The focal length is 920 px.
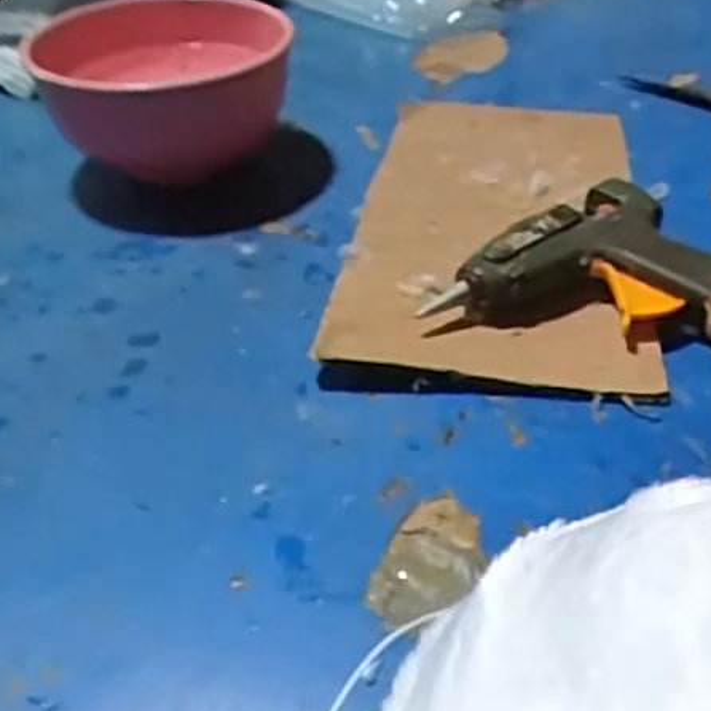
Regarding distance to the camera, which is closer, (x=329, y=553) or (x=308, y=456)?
(x=329, y=553)

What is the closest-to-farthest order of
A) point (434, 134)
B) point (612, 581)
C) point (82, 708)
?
point (612, 581), point (82, 708), point (434, 134)

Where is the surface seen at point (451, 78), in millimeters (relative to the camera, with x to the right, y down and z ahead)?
(70, -200, 662)

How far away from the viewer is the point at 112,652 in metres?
0.29

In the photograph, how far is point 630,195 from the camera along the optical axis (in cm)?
43.6

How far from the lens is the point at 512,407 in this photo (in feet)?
1.22

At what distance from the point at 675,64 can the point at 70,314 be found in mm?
459

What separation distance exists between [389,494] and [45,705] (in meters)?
0.14

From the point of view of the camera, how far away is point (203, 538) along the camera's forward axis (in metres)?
0.33

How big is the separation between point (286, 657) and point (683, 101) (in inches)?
18.74

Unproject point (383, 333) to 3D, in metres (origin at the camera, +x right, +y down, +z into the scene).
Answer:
(0.012, -0.009, 0.400)

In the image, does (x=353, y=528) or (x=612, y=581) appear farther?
(x=353, y=528)

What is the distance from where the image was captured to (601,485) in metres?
0.34

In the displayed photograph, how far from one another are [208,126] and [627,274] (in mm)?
241

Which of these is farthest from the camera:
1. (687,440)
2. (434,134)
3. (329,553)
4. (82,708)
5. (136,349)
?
(434,134)

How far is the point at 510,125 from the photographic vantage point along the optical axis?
576 mm

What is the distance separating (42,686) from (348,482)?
0.12 metres

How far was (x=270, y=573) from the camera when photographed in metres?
0.31

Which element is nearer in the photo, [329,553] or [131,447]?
[329,553]

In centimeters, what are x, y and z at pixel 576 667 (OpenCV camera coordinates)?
(3.1, 4.4, 13.0)

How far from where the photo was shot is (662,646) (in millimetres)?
127

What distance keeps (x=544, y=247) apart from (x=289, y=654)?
21.5 centimetres

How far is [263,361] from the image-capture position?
0.41 m
